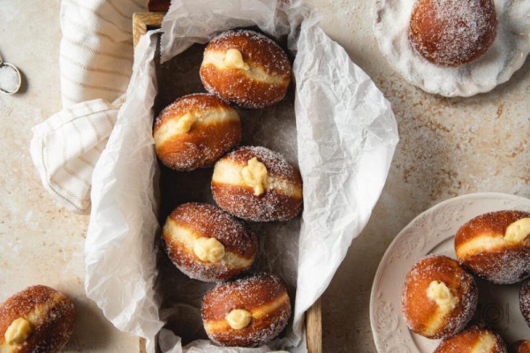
depth to pixel column 311, row 301 - 77.6 centimeters.
estimated depth of the sugar-coated doughnut located at column 208, row 243 - 75.5 centimeters.
range to pixel column 414, row 144 - 85.6 centimeters.
depth to pixel column 499, row 221 - 76.8 centimeters.
